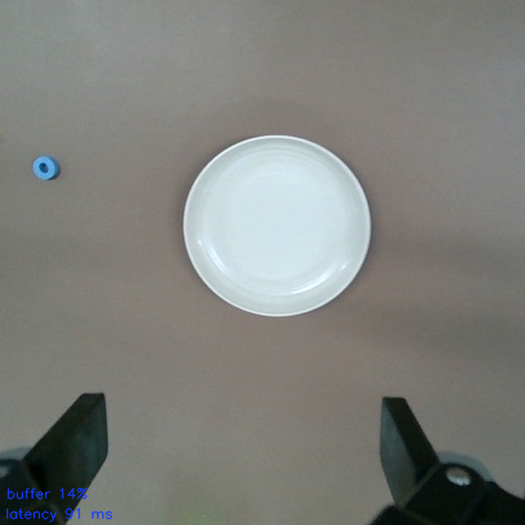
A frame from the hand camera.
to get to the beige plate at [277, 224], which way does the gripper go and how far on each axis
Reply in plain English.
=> Estimate: 1.3 cm to the right, 3.2 cm up and 35.8 cm forward.
